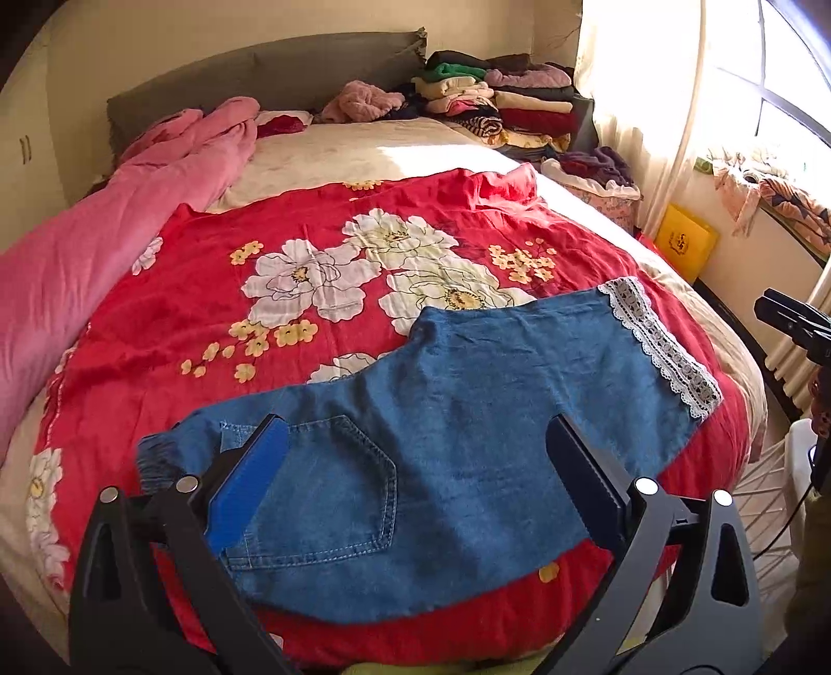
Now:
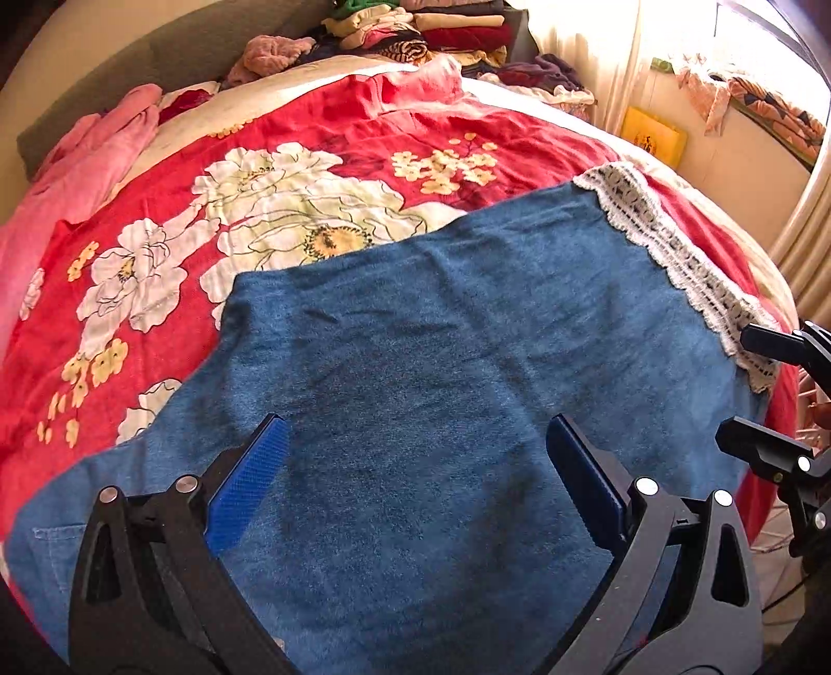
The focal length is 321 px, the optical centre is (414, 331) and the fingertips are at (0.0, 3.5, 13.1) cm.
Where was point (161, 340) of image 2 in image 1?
[351, 329]
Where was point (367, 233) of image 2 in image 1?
[481, 299]
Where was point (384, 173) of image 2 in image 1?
[486, 260]
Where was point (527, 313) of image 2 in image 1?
[563, 353]
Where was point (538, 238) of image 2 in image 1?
[572, 319]
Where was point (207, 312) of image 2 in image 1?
[388, 321]
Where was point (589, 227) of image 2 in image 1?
[601, 316]
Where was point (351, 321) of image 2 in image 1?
[481, 343]
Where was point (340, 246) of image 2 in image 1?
[467, 304]
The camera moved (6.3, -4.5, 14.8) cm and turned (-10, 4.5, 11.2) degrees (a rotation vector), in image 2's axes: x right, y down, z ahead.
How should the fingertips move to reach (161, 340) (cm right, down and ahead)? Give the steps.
In image 1: (351, 329)
Lens distortion: too large to triangulate
Depth ≈ 14.7 cm
Right of the camera ≈ -15.1 cm
Down from the camera ≈ 0.5 cm
From the fingertips = (right, down, depth) - fingertips = (-15.1, 0.5, 14.7) - (0.0, 3.5, 13.1) = (-15.1, -3.0, 1.6) cm
Between the fingers? no
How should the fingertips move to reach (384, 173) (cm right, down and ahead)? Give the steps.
In image 1: (486, 260)
Lens distortion: too large to triangulate
Depth ≈ 24.7 cm
Right of the camera ≈ -2.6 cm
Down from the camera ≈ -13.4 cm
From the fingertips = (right, down, depth) - fingertips = (-2.6, -13.4, 24.7) - (0.0, 3.5, 13.1) = (-2.6, -16.9, 11.6) cm
Between the fingers? no
